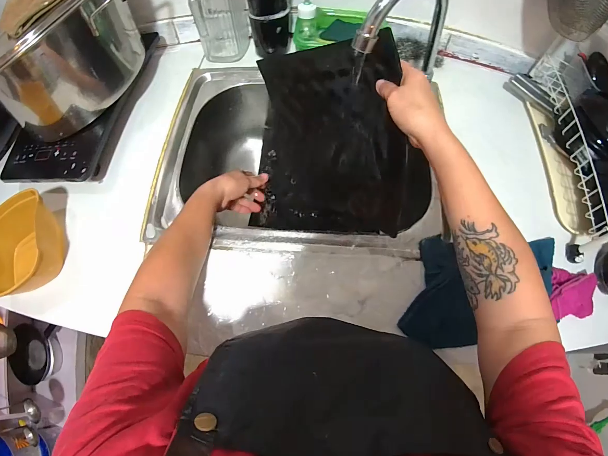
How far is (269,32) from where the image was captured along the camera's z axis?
1.652ft

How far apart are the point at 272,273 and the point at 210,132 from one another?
331 mm

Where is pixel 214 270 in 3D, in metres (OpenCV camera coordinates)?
(-0.120, 0.056, 0.421)

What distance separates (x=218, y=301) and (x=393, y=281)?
9.14 inches

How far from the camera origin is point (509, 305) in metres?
0.238

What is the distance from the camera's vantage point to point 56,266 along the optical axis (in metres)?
0.402

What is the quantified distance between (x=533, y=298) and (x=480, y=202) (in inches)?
4.04

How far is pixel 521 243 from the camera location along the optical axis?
25.2 centimetres

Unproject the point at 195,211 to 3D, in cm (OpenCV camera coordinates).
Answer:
(-14.2, -2.2, 40.6)

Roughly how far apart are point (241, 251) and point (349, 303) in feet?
0.522

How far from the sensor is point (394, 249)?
42.7cm

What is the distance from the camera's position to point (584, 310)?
1.190ft

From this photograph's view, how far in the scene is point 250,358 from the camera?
0.247 m

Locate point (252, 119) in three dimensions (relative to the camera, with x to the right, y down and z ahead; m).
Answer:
(-0.109, -0.227, 0.641)

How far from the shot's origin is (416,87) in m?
0.293

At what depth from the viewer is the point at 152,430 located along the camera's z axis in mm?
158

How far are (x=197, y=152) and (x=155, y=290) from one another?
361 mm
